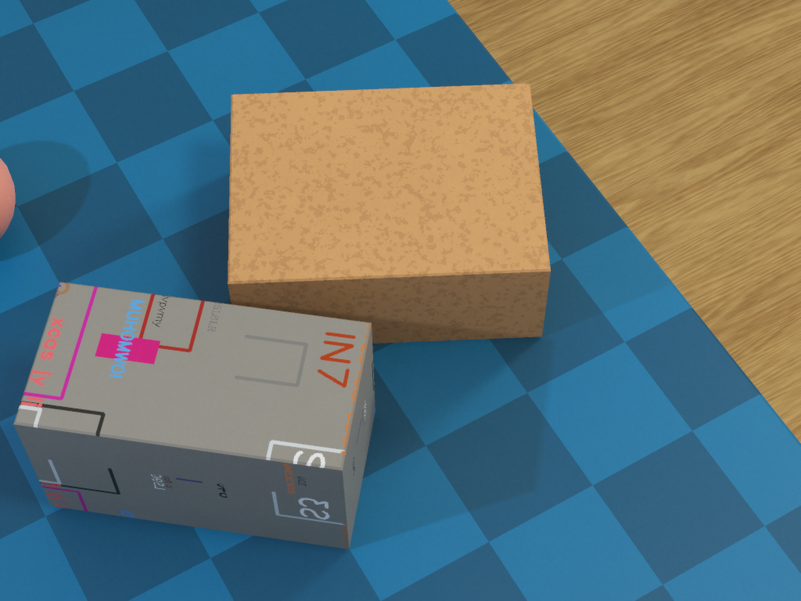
The estimated width of the box near <391, 210> is 13.2 cm.
Relative to the camera, the box near <391, 210> sits at a depth of 66.8 cm.
